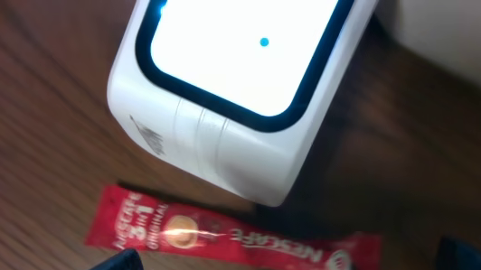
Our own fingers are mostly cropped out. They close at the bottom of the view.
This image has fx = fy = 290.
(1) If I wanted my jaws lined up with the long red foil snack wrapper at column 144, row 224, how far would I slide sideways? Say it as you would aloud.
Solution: left: three inches
